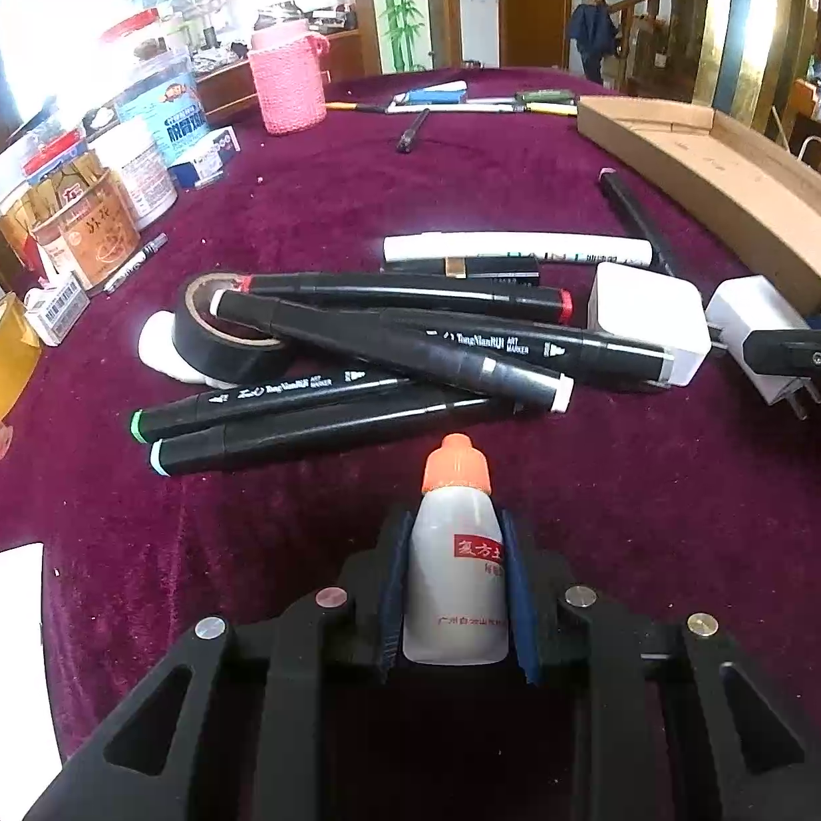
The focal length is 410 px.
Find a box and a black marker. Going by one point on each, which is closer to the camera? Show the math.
Box: at (753, 175), depth: about 28.3 cm
Black marker: at (402, 348), depth: about 13.6 cm
Comparison: 13.6 < 28.3
Closer: black marker
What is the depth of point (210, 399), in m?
0.139
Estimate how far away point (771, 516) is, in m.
0.123
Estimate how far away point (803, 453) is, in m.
0.136
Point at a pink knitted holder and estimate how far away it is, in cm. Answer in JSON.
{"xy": [287, 78], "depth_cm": 31.4}
